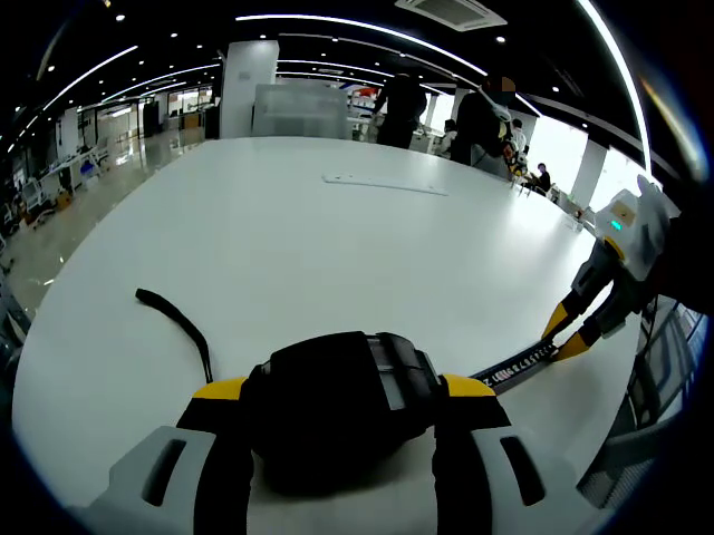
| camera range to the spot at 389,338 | 0.081 metres |
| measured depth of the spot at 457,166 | 0.952 metres |
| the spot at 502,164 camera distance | 1.042 metres |
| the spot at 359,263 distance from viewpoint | 0.261 metres |
